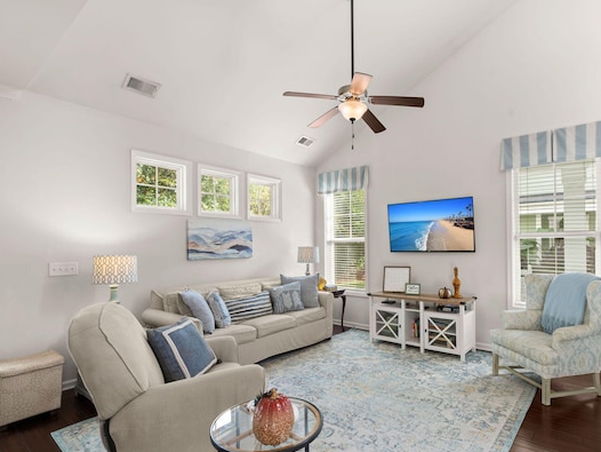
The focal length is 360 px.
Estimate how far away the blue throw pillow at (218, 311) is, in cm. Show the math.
Edges: (212, 291), (225, 327)
Real span ≈ 41.5 cm
Span in pixels = √((225 - 212)² + (327 - 291)²) = 38 px
Distance from the camera = focal length × real span / span in pixels = 360 × 41.5 / 38 = 393.2 cm
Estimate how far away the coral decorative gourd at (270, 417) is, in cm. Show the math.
Edges: (273, 388), (273, 446)
Real span ≈ 24.6 cm
Span in pixels = 446 - 388 = 58 px
Distance from the camera = focal length × real span / span in pixels = 360 × 24.6 / 58 = 152.7 cm
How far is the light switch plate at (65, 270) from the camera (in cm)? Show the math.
Edges: (48, 269), (78, 268)
Real span ≈ 28.9 cm
Span in pixels = √((78 - 48)² + (269 - 268)²) = 30 px
Distance from the camera = focal length × real span / span in pixels = 360 × 28.9 / 30 = 346.8 cm
